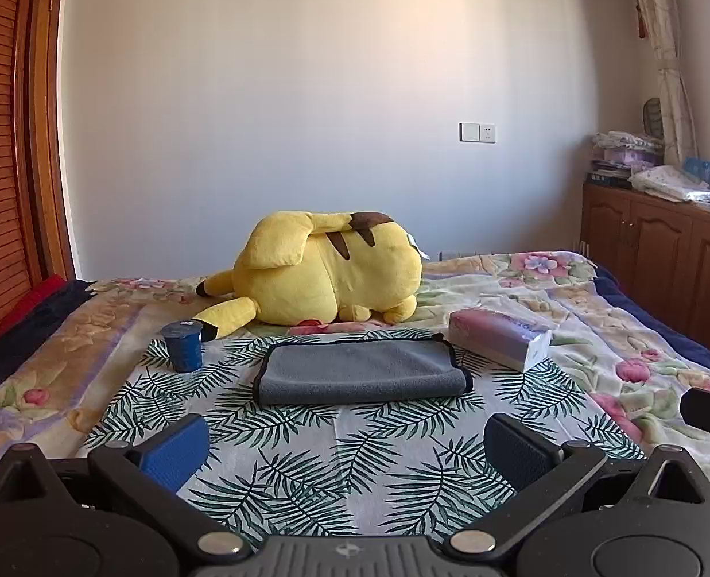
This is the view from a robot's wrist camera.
lens-to-point at (492, 120) distance:
5.9 ft
camera range gap the point at (267, 164) over the point at (468, 460):
4.4 ft
the point at (605, 167) depth from viewpoint:
5.7 ft
closest to lens, the point at (324, 262) or the point at (127, 107):
The point at (324, 262)
